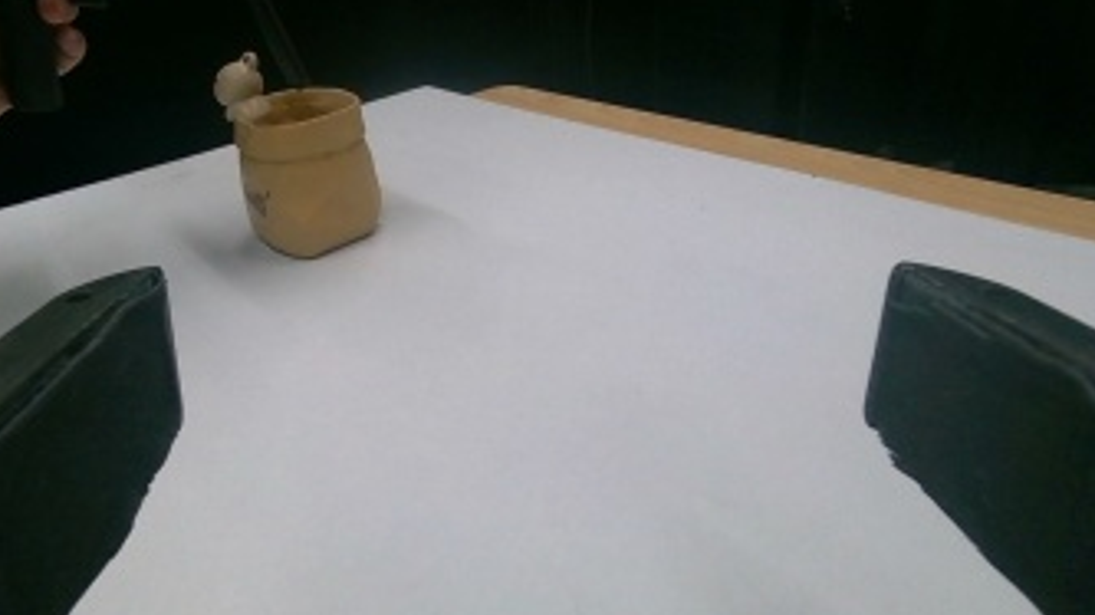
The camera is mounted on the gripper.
Set the gripper width for the cup at (310, 175): how wide is it? Round it. Reply in plain English. -> It measures about 7 cm.
